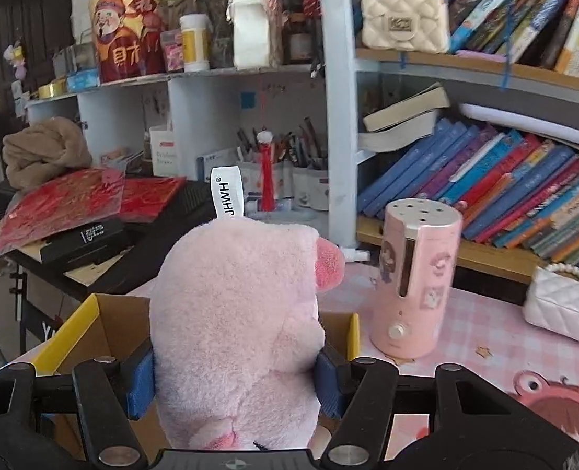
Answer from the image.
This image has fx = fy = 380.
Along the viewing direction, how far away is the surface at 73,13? 1185 mm
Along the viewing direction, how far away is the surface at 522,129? 492 mm
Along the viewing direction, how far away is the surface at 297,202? 839 mm
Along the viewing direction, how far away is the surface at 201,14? 711 mm
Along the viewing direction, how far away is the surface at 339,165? 593 mm
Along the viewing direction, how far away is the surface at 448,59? 463 mm
